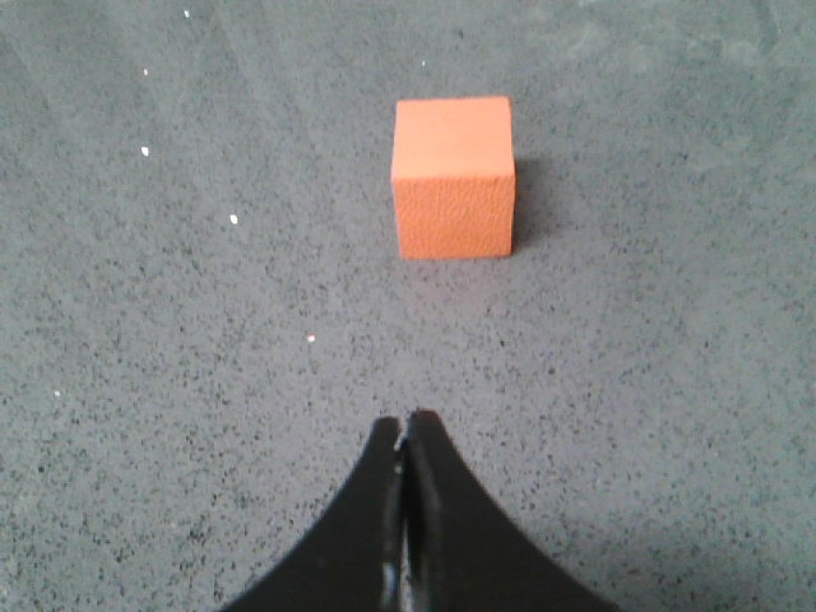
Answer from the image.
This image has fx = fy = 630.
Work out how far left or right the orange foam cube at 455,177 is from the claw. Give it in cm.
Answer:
Close to 2.0 centimetres to the right.
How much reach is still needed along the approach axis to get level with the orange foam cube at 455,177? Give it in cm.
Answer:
Roughly 19.9 centimetres ahead of the tips.
